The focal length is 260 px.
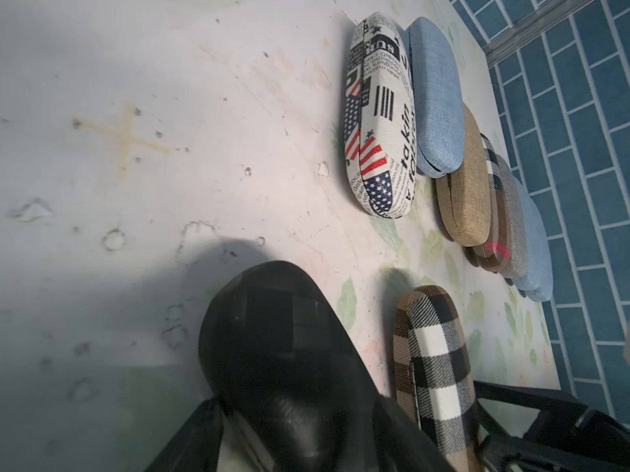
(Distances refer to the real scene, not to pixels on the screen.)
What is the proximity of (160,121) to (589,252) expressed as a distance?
0.710 metres

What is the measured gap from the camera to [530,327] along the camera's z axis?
439mm

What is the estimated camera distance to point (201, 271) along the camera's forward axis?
111mm

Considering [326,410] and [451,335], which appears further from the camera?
[451,335]

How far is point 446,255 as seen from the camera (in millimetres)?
281

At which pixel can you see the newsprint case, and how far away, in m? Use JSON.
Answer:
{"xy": [379, 119], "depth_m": 0.175}

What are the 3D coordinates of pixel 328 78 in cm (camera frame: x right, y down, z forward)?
(0.9, -11.0, 20.8)

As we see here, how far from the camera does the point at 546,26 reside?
59.9 centimetres

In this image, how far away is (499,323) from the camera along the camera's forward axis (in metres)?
0.347

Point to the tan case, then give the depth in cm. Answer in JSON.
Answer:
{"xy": [465, 185], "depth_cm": 26.3}

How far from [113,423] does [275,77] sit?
0.590 ft

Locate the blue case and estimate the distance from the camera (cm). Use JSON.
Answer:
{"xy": [436, 97], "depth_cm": 24.7}

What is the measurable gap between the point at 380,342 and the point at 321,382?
99mm

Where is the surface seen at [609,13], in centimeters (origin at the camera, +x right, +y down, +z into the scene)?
(52.8, -37.5, 54.5)

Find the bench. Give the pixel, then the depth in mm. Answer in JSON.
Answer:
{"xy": [91, 163], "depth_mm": 94}

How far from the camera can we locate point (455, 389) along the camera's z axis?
0.156 meters

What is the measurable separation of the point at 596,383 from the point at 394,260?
57.3 cm

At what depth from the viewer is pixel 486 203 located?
0.278 meters

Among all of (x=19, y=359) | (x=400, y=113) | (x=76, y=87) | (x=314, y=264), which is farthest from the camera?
(x=400, y=113)

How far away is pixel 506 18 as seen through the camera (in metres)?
0.597

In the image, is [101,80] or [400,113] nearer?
[101,80]
